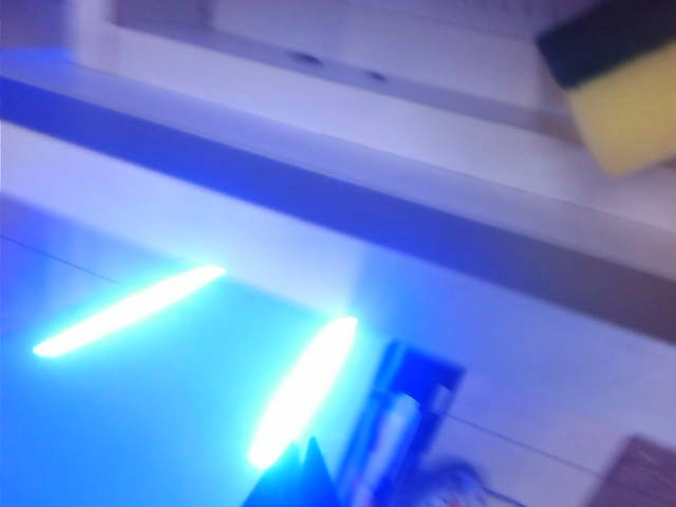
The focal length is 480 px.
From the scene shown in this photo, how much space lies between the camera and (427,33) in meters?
0.20

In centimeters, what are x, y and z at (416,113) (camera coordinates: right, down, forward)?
(2.6, -5.0, 17.4)

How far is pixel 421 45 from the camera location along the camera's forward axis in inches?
7.93

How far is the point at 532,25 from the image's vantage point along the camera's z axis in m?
0.19

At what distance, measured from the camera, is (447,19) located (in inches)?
7.68

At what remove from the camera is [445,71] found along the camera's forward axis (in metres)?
0.20

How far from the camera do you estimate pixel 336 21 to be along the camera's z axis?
209 mm

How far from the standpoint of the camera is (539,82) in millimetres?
191

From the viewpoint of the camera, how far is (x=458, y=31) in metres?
0.20

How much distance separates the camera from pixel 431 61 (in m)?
0.20
